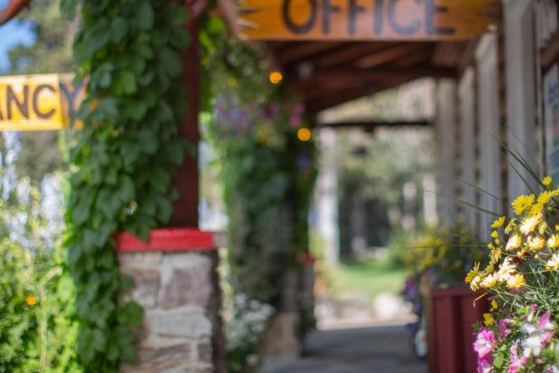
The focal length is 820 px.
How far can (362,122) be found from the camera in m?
11.5

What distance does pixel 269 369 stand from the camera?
23.3 ft

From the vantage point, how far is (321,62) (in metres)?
8.65

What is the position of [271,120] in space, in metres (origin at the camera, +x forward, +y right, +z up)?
(7.59, -0.08, 0.61)

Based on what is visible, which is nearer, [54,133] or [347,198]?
[54,133]

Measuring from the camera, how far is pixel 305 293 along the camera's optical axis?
8.70m

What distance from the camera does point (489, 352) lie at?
211cm

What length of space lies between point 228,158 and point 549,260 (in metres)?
5.94

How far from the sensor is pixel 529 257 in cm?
219

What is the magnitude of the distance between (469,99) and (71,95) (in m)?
4.67

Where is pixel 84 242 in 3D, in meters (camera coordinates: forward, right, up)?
(3.35, -0.79, -0.23)

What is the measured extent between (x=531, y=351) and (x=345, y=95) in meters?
8.85

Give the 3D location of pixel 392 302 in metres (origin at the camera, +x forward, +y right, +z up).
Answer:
(13.53, 1.85, -1.89)

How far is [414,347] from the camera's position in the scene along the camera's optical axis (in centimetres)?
732

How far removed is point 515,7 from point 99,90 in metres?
2.65

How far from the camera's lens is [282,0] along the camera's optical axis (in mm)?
4263

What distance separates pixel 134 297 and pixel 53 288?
1.31ft

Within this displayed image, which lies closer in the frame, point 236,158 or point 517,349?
point 517,349

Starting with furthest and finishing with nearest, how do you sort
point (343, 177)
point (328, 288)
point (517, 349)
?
point (343, 177) > point (328, 288) > point (517, 349)

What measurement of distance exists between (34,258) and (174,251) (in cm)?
78

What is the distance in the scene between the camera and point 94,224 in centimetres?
337

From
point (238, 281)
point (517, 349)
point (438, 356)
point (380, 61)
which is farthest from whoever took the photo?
point (380, 61)

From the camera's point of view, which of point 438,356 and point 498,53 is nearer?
point 438,356
